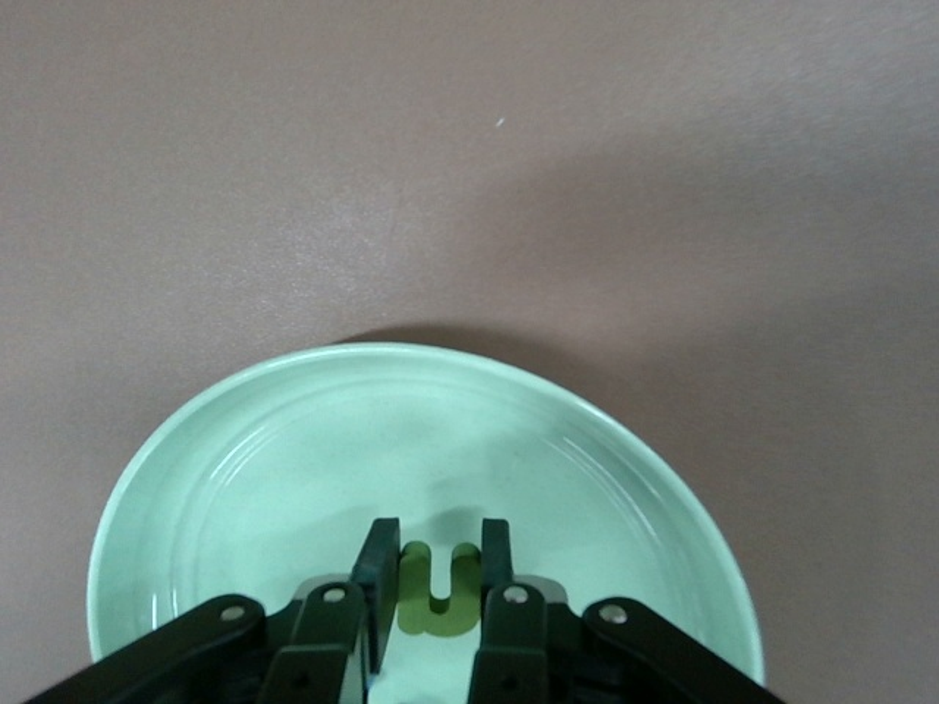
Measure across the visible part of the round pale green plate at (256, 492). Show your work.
Actual span ≈ 16.5 cm
Edge pixels: (112, 496), (707, 516)
Span in the image = √((707 - 112)² + (516 - 496)²) = 595 px
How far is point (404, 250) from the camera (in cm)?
16.8
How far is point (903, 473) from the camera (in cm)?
16.4
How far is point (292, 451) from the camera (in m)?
0.18
